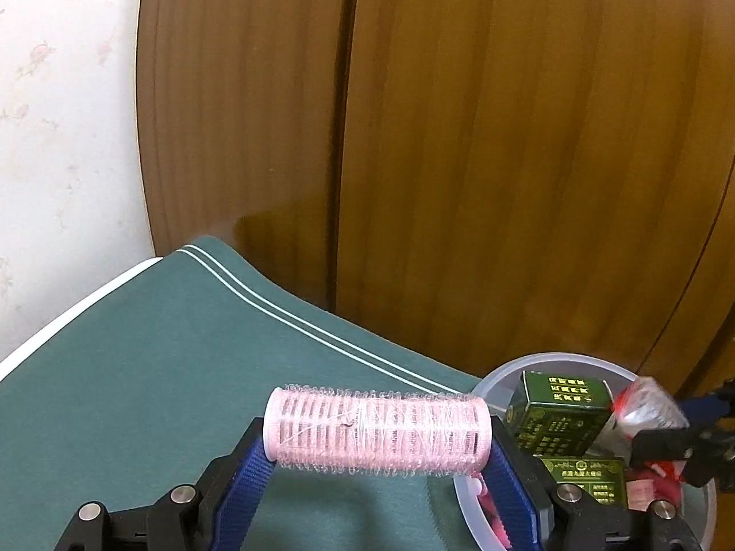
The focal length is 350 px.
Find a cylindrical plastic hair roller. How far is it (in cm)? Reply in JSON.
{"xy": [314, 428], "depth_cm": 10.2}
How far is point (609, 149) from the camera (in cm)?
17.4
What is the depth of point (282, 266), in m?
0.365
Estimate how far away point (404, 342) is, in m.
0.340
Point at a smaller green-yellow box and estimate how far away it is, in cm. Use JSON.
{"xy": [556, 416], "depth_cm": 18.2}
